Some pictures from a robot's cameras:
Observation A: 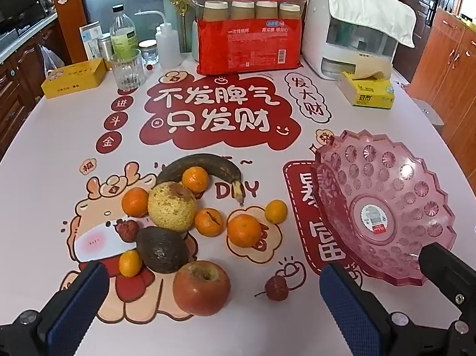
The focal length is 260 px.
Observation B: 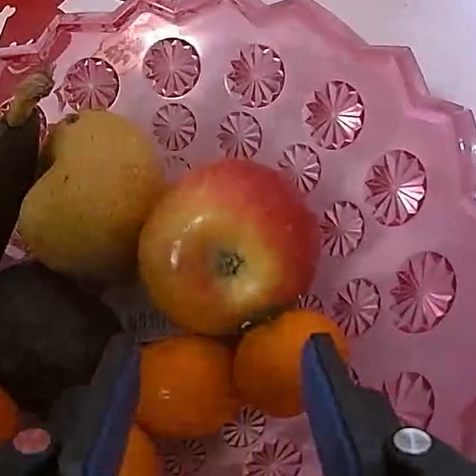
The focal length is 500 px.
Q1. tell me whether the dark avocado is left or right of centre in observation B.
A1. left

